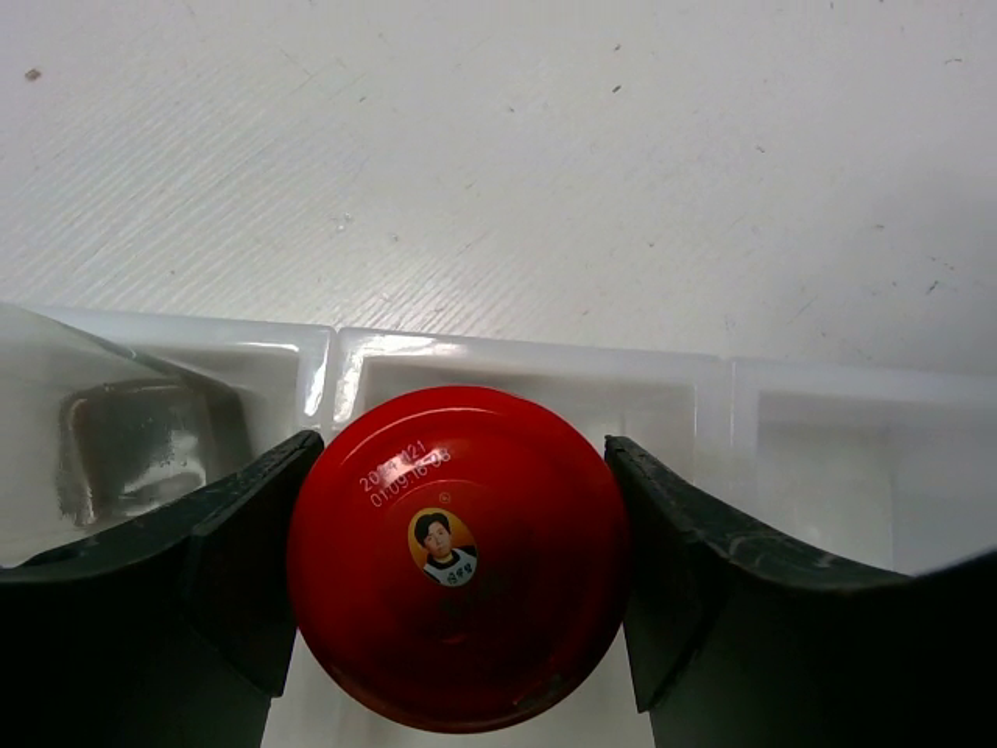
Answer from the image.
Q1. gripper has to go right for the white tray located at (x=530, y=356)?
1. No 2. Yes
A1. 2.

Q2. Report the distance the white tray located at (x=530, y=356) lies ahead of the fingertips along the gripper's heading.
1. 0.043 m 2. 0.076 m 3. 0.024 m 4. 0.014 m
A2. 1.

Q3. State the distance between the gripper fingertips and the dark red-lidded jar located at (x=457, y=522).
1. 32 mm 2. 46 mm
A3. 2.

